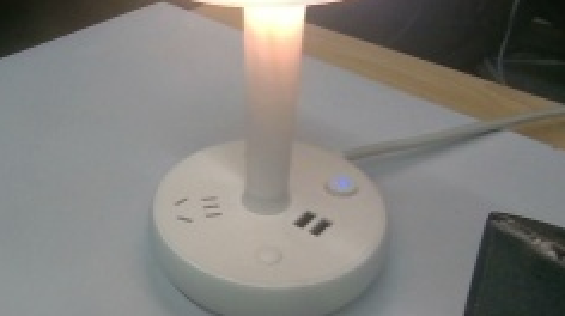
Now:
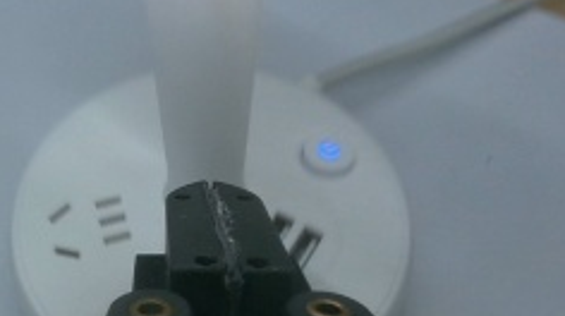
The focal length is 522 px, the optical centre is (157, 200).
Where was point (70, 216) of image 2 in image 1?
[186, 203]
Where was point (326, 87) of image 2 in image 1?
[349, 158]
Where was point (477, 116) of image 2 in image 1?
[454, 187]
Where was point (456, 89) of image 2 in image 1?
[441, 171]
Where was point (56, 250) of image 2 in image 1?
[178, 218]
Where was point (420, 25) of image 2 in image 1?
[422, 133]
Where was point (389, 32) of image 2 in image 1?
[399, 136]
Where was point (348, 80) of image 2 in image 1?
[367, 161]
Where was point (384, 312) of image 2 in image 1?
[364, 260]
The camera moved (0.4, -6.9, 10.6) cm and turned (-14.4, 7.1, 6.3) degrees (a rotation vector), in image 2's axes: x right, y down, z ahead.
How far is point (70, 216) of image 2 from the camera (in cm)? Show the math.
Same point in image 1: (186, 203)
Lens distortion: small
With the camera's turn undone = (186, 203) rotated by (14.4, -7.1, -6.3) degrees = (114, 69)
Disparity in y = 69 − 216 = -147 px
Pixels from centre = 69 − 200 = -131 px
Depth = (focal length × move down − pixels from centre × move ahead) ÷ disparity = (522 × (-6.9) − (-131) × 10.6) ÷ (-147) = (-3601.8 − (-1388.6)) ÷ (-147) = -2213.2 ÷ (-147) = 15.1 cm
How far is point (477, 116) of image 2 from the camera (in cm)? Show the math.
Same point in image 1: (454, 187)
Lens distortion: small
With the camera's turn undone = (454, 187) rotated by (14.4, -7.1, -6.3) degrees = (374, 28)
Disparity in x = 374 − 477 = -103 px
Pixels from centre = 374 − 157 = 217 px
Depth = (focal length × move right − pixels from centre × move ahead) ÷ disparity = (522 × 0.4 − 217 × 10.6) ÷ (-103) = (208.8 − 2300.2) ÷ (-103) = -2091.4 ÷ (-103) = 20.3 cm
